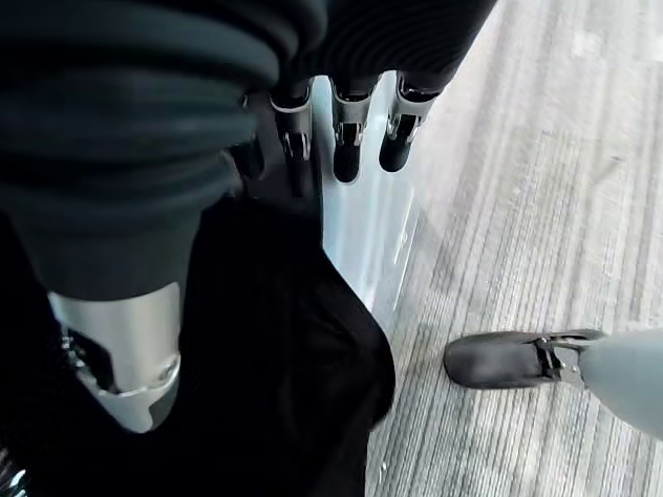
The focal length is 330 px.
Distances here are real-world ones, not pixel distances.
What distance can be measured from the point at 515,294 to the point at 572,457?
0.764 ft

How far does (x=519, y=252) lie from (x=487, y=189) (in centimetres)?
11.5

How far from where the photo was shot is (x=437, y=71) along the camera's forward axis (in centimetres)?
7.8

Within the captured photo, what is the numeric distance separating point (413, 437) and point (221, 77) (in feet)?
1.726

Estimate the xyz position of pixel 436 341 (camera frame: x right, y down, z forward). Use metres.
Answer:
(0.157, 0.139, 0.496)

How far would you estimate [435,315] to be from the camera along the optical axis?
0.507 m

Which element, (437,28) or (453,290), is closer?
(437,28)

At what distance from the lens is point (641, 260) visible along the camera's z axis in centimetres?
52.8

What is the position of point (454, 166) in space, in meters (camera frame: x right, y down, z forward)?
(0.208, -0.139, 0.578)

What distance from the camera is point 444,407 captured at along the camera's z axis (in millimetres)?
475

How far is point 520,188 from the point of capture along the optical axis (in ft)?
1.869

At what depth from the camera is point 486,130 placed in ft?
1.960

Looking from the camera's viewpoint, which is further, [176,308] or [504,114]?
[504,114]

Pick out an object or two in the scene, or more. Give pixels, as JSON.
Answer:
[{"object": "black laundry", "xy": [281, 352]}]

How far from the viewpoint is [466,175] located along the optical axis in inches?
22.50

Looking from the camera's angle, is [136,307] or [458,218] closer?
[136,307]

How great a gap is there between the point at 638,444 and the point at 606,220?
330mm

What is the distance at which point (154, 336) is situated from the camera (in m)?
0.057
